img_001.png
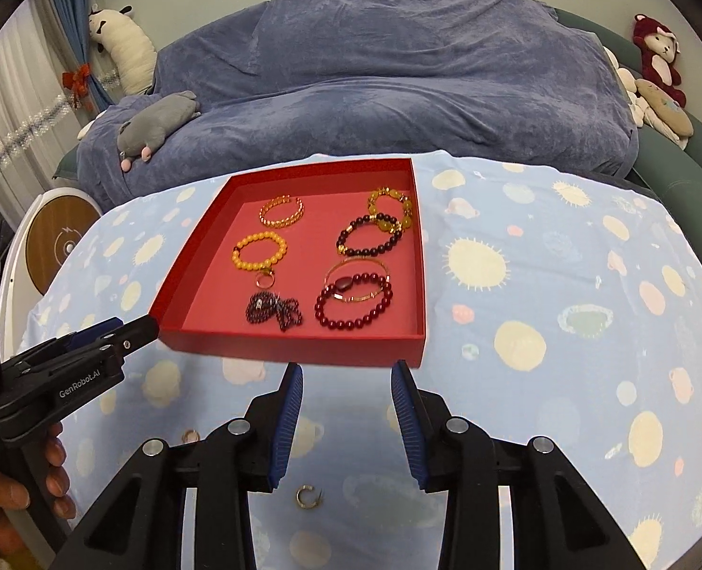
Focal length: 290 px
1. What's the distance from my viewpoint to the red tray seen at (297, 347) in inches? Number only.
8.0
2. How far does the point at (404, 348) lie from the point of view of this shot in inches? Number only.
7.4
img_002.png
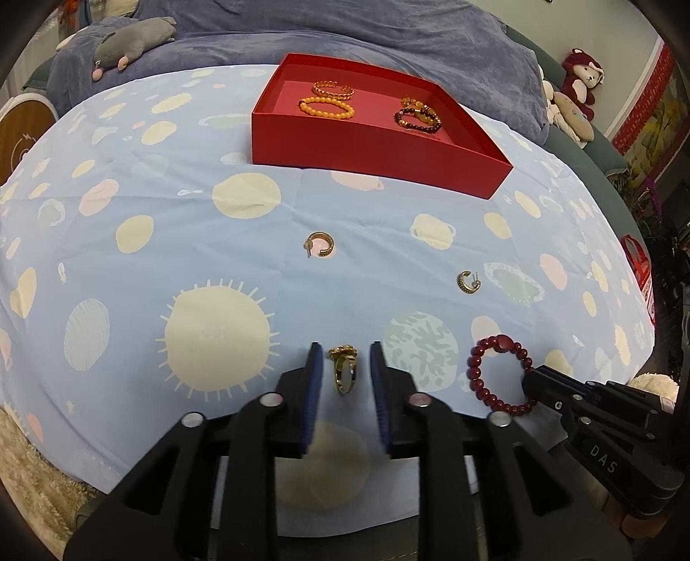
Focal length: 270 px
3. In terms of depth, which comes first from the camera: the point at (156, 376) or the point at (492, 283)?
point at (156, 376)
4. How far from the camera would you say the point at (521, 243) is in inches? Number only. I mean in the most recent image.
8.9
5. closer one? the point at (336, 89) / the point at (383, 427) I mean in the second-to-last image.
point at (383, 427)
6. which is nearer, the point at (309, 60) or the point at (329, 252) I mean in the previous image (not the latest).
point at (329, 252)
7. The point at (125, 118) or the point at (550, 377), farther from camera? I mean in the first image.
point at (125, 118)
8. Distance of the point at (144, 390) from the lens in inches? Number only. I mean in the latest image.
4.0
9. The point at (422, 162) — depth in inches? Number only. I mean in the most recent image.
8.1
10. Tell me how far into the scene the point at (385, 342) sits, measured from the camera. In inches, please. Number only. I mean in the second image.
5.7
